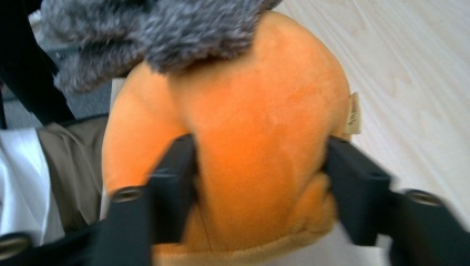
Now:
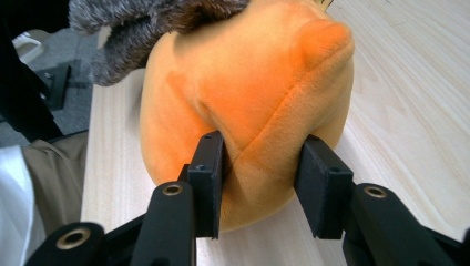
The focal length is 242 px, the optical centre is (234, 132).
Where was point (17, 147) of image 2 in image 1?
[32, 130]
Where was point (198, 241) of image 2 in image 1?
hidden
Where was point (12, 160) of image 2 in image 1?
[29, 143]
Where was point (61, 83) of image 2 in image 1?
hidden
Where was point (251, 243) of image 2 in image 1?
hidden
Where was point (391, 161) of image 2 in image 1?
[425, 169]
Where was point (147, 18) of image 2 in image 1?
moved
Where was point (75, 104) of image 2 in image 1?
hidden
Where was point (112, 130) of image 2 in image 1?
hidden
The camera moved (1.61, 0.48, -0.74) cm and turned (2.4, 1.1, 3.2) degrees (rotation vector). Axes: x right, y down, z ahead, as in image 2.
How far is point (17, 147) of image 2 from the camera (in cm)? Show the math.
Same point in image 1: (32, 130)
Lens distortion: small
Without the rotation = (32, 130) rotated by (-2.4, -1.1, -3.2) degrees = (24, 152)
Disparity in x = 24 - 17 = 7 px, too small to triangulate
Depth: about 28.6 cm
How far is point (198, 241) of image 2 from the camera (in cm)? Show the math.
Same point in image 1: hidden, so can't triangulate
Depth: about 15.1 cm
